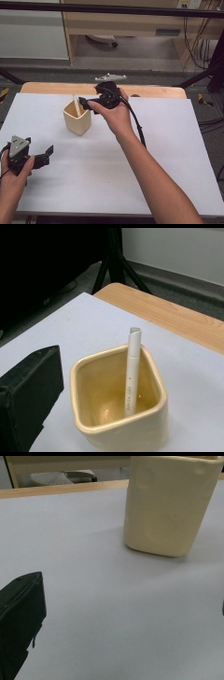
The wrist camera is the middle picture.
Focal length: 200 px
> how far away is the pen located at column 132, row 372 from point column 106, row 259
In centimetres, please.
133.4 centimetres or so.
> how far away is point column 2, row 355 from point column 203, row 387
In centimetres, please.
37.0 centimetres or so.
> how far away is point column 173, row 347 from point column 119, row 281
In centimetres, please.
126.5 centimetres or so.
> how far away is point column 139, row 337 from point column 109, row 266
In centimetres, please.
134.4 centimetres or so.
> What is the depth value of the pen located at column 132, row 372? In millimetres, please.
Close to 206 millimetres.
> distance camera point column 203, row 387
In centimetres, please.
Depth: 27.6 centimetres.
